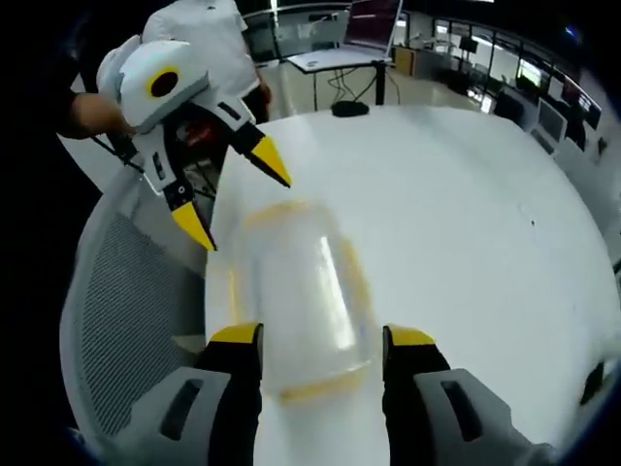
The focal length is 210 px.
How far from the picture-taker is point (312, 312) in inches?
8.57

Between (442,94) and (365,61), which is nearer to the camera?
(365,61)

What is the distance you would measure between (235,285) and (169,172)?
0.16 meters

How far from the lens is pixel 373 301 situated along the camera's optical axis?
0.712 ft

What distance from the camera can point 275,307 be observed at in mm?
224

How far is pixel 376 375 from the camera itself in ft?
0.56

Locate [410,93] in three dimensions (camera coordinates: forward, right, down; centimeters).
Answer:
(249.9, 149.6, -230.3)

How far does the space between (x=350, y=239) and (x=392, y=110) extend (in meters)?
0.47

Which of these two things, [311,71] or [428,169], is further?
[311,71]

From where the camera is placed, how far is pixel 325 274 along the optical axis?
242mm

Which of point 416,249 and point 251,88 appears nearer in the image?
point 416,249

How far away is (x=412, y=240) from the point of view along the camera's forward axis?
254mm

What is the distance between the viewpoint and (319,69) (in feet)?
1.35

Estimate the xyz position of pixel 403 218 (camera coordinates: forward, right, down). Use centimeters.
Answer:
(27.4, 12.0, -2.4)

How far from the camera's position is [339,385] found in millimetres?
169

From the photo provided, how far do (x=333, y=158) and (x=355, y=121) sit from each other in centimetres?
17.5

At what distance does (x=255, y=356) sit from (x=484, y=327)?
26.0cm
